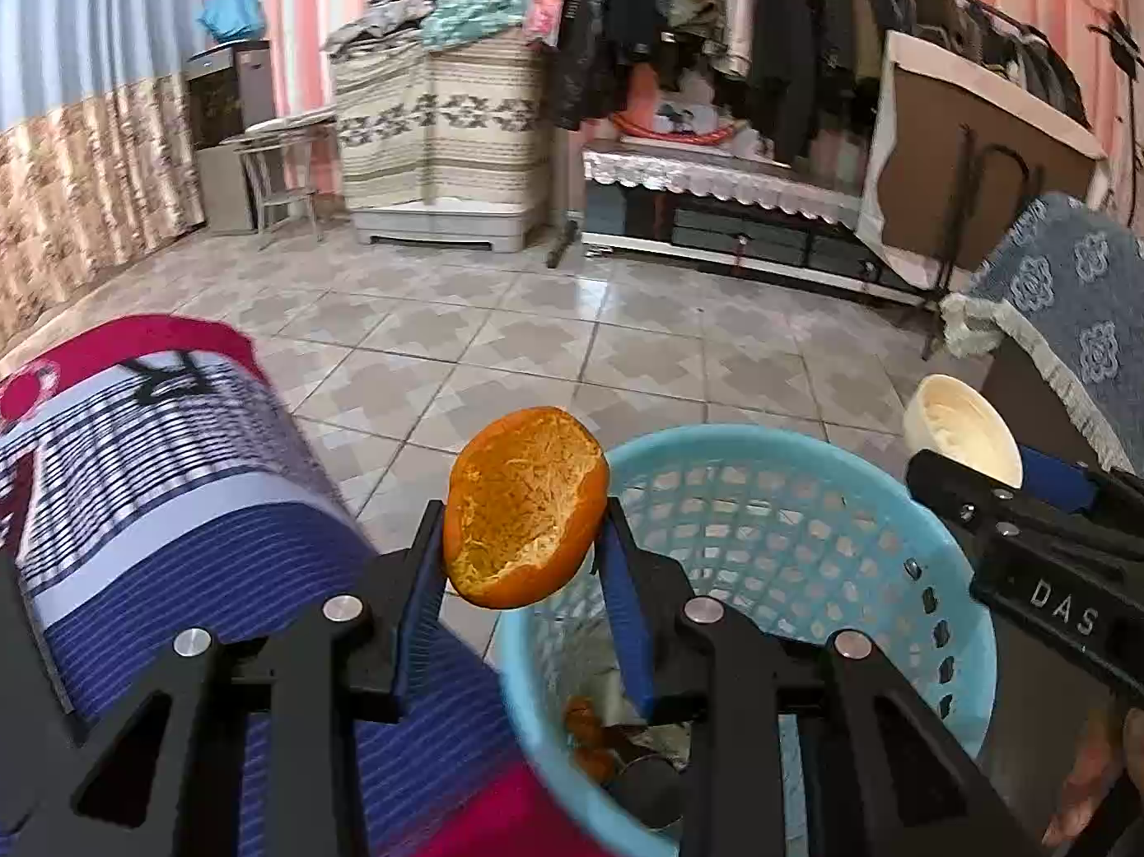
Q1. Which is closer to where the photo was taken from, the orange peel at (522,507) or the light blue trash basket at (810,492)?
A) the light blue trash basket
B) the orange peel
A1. B

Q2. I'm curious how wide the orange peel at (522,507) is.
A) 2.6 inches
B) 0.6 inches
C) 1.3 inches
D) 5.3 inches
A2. C

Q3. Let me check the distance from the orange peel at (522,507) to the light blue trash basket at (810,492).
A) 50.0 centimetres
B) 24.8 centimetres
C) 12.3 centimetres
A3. B

